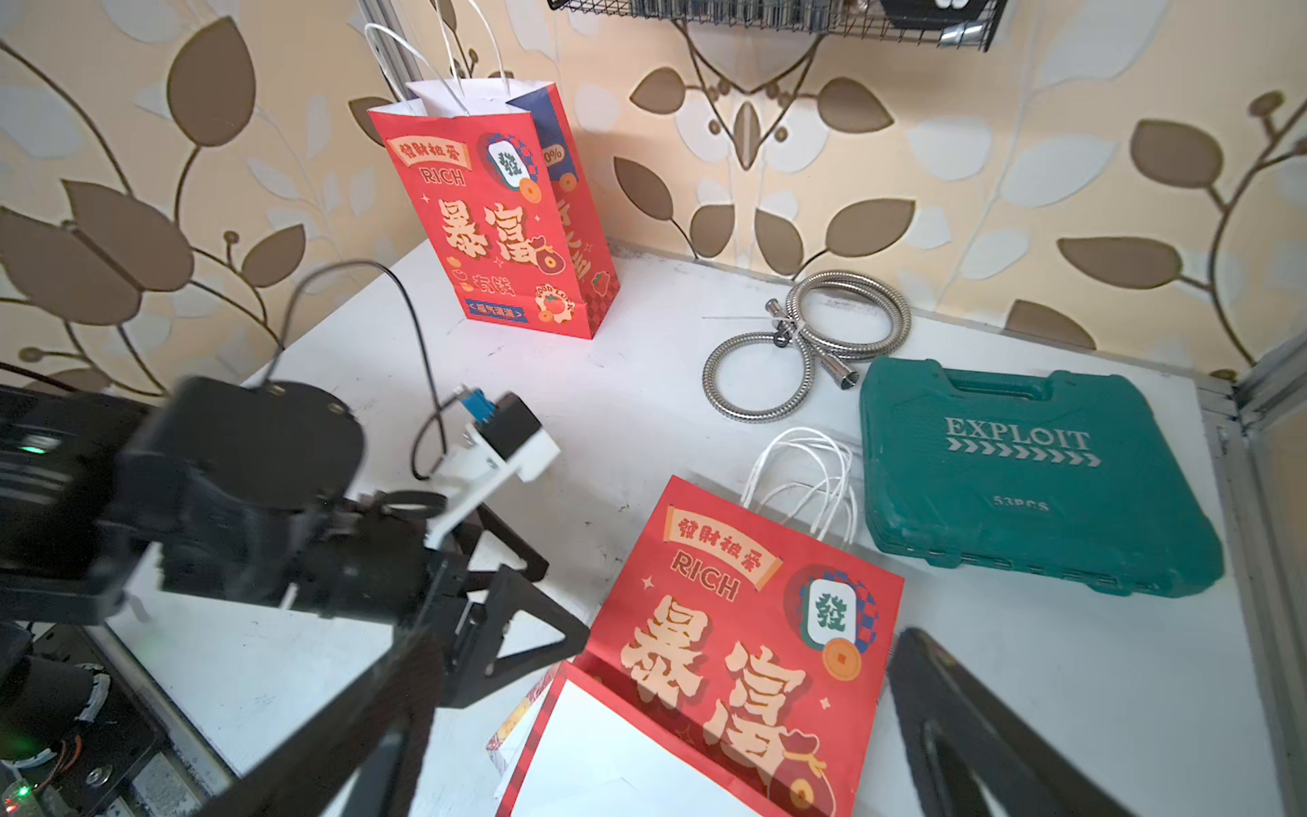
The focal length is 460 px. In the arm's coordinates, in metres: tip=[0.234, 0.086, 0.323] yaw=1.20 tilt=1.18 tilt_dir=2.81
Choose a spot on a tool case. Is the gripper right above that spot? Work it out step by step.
Tool case: pixel (1023, 472)
Where the gripper would land: (711, 776)
Offset right in the picture ≈ 0.276 m
Offset up in the picture ≈ 0.190 m
Picture right, in the arm's axes = (cos(yaw), sin(yaw)) = (cos(1.20), sin(1.20)) = (0.362, 0.932)
Picture up, in the arm's axes = (-sin(yaw), cos(yaw)) = (-0.932, 0.362)
Move = offset right × picture right + offset up × picture up = 0.276 × (0.362, 0.932) + 0.190 × (-0.932, 0.362) = (-0.077, 0.326) m
Goal = tip + move = (0.234, 0.086) + (-0.077, 0.326) = (0.157, 0.412) m
Length of the move = √((-0.077)² + 0.326²) = 0.335 m
Lined up (within 0.02 m)? 0.335 ≥ 0.02, so no
